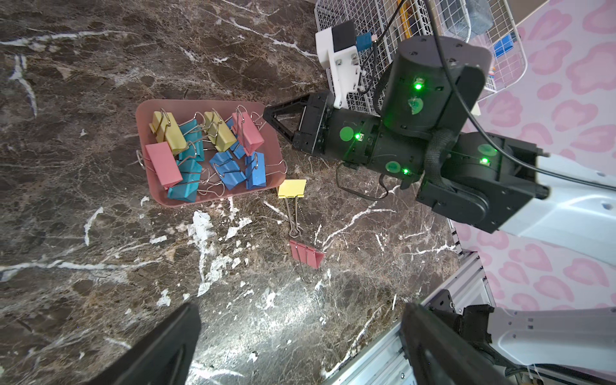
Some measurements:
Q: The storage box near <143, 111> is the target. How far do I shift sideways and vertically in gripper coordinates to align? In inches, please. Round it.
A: Left 8 inches; up 2 inches
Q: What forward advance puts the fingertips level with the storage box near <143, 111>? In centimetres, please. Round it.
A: Roughly 23 centimetres
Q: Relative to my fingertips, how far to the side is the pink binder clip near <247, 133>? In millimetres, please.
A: Left 79 millimetres
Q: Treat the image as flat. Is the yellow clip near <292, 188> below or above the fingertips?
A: Above
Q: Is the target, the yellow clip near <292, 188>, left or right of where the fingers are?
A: Left
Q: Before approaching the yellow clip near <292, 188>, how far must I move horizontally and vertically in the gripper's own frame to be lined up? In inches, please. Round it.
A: Left 1 inch and down 3 inches
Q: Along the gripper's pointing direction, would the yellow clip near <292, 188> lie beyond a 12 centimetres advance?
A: Yes
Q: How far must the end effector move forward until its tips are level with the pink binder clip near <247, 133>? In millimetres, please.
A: Roughly 260 millimetres
